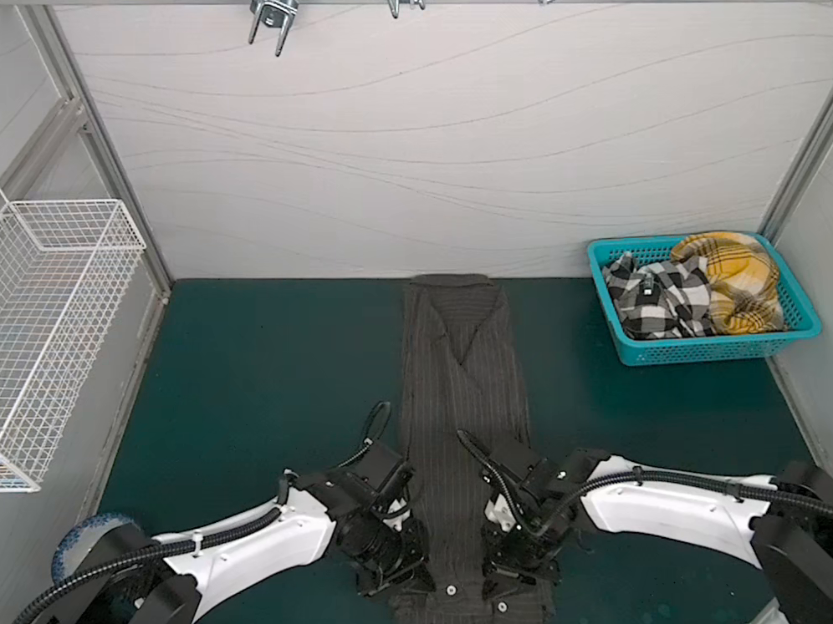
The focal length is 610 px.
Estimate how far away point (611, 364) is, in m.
1.12
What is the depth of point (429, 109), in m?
0.99
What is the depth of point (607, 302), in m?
1.08
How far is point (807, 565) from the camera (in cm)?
45.4
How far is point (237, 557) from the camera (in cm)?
50.3
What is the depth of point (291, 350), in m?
1.11
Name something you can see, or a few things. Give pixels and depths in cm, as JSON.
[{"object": "yellow plaid shirt", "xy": [745, 293], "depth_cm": 108.2}, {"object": "blue white ceramic bowl", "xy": [88, 529], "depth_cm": 86.2}, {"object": "teal plastic basket", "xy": [801, 322], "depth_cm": 106.7}, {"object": "black white plaid shirt", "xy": [654, 301], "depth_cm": 108.2}]
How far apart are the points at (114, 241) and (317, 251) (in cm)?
50.3
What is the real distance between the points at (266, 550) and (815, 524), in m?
0.47
